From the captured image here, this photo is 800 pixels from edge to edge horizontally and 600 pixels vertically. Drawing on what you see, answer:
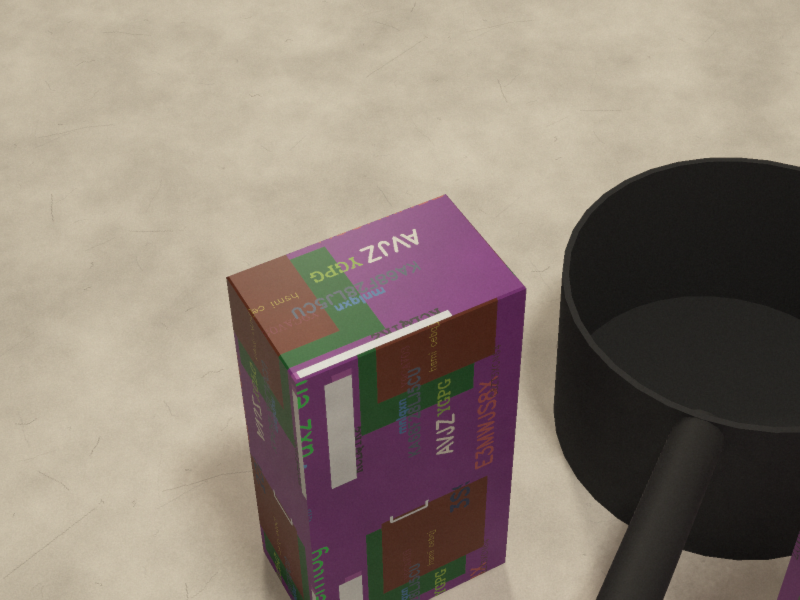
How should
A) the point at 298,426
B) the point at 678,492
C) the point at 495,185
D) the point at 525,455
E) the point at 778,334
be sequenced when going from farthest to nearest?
the point at 495,185
the point at 778,334
the point at 525,455
the point at 678,492
the point at 298,426

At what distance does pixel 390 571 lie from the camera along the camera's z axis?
1.979ft

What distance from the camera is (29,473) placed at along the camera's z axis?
68.7 cm

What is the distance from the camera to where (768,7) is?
3.100 ft

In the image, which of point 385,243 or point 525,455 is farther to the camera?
point 525,455

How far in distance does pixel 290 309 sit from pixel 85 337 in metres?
0.27

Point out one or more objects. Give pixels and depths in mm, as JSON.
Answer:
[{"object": "box", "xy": [382, 405], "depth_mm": 524}]

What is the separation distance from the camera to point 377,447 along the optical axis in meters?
0.54

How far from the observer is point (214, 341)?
74.4cm

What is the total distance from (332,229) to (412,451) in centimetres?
27.1

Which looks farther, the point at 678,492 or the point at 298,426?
the point at 678,492

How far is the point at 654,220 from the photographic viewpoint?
2.337ft

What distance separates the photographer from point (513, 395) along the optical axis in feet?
1.84

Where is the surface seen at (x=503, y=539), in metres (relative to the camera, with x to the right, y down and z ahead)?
(0.046, 0.105, 0.634)

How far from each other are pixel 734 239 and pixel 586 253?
0.09 meters

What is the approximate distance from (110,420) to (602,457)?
0.24 metres

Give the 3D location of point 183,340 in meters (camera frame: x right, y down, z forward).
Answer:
(-0.112, 0.021, 0.745)

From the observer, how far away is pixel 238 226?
804 millimetres
